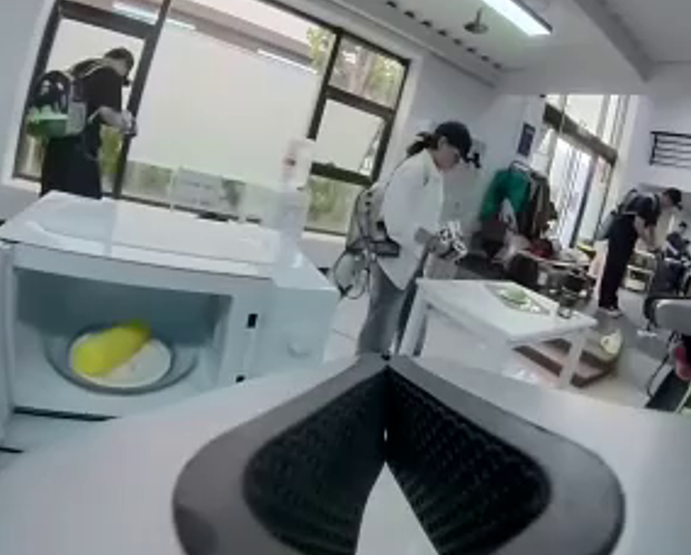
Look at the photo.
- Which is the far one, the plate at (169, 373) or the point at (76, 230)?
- The plate at (169, 373)
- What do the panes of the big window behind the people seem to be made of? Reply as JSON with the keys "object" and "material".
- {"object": "window panes", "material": "glass"}
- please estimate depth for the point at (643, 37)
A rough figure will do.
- 2.0 meters
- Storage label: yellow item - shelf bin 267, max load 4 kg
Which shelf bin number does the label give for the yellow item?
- The label says the yellow item goes in shelf bin 267.
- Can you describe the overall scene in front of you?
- You are in a bright room with large windows, facing an open white microwave that has a yellow item on a dish inside. A person in a white top and dark cap stands near a white table, and other people in dark clothes are further back. Clothes hang near the far wall.
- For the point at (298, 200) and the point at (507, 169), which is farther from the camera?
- The point at (507, 169)
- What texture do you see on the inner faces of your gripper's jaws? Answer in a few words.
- Small repeating raised bumps
